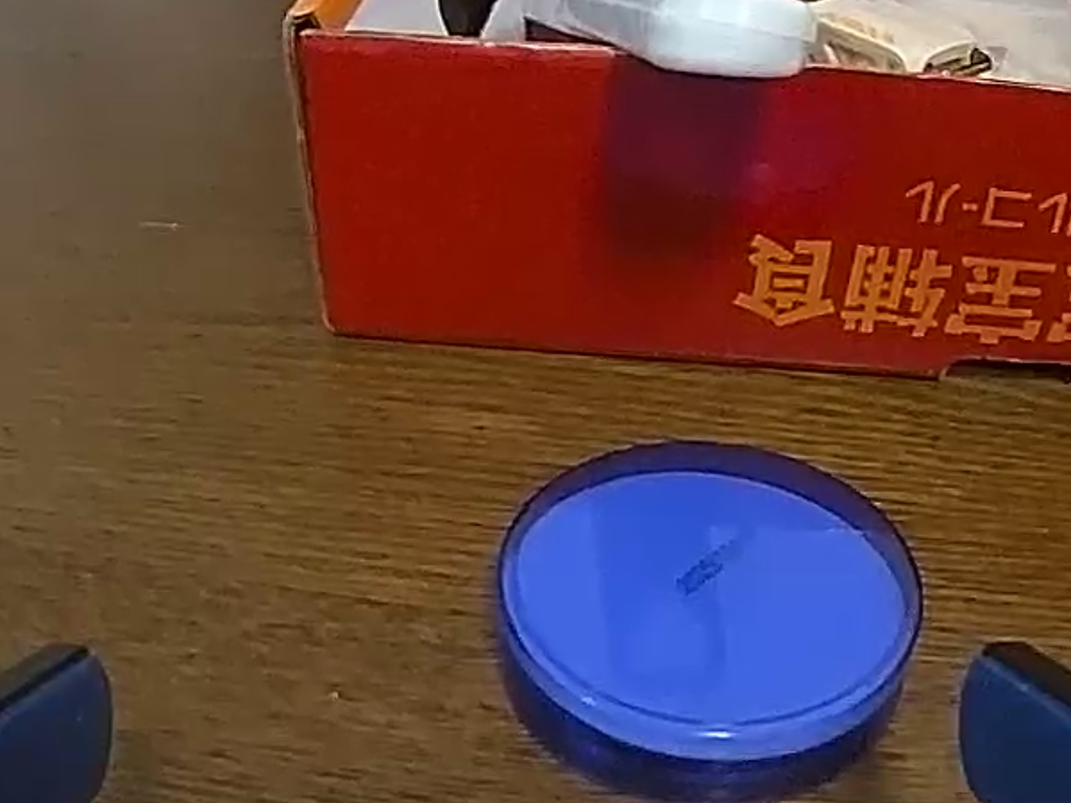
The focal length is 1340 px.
- Suppose the robot wants the round blue lid dead centre in its view. Should it rotate the camera right or left?
= right
- Is the round blue lid less or more of a hazard to an arm working on the left side of the view than to one on the right?
= less
- Bucketing x into two bins where bin 0 is the right half, which does the part of the red cardboard box located at (995, 262) fall in, column 1 or column 0?
= column 0
